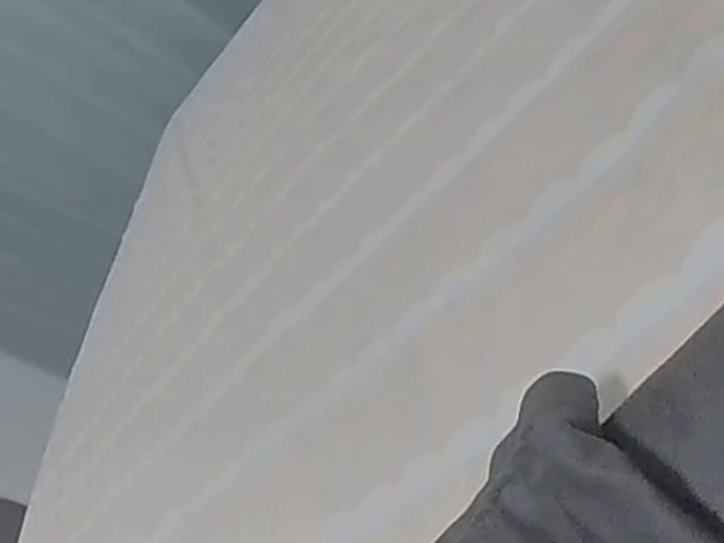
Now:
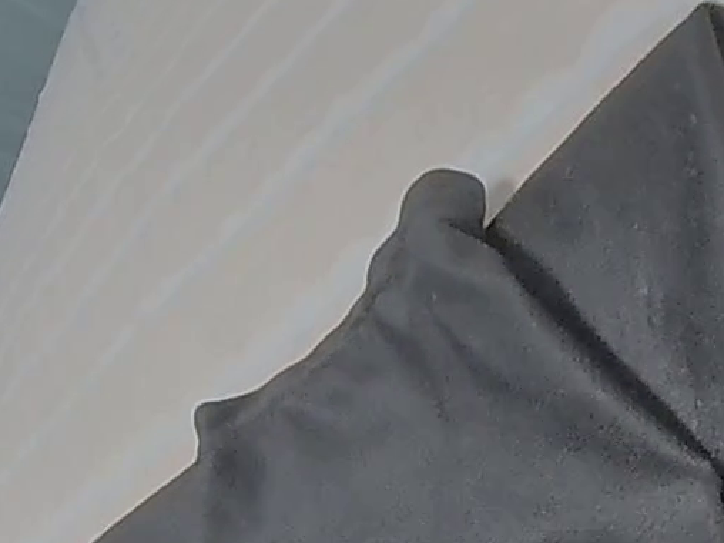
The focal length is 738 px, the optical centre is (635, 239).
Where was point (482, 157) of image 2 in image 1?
[593, 354]
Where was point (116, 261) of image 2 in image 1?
[221, 394]
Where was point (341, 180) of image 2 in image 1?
[454, 355]
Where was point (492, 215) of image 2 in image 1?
[607, 413]
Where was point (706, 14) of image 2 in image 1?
out of view
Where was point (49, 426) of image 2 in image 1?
out of view
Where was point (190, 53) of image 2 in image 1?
[293, 196]
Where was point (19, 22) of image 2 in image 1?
[114, 128]
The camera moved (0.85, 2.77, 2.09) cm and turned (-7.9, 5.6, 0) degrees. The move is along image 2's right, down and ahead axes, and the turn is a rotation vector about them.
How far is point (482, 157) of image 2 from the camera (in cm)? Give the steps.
Match in image 1: (593, 354)
Lens distortion: small
Without the rotation = (593, 354) rotated by (7.9, -5.6, 0) degrees = (521, 252)
Disparity in y = 252 - 157 = 95 px
Pixels from centre = 252 - 239 = 13 px
Depth = (focal length * move down - pixels from centre * move ahead) / disparity = (738 * 2.77 - 13 * 2.09) / 95 = (2044.26 - 27.17) / 95 = 2017.09 / 95 = 21.2 cm
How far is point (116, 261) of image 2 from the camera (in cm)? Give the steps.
Match in image 1: (221, 394)
Lens distortion: too large to triangulate
Depth ~ 39.3 cm
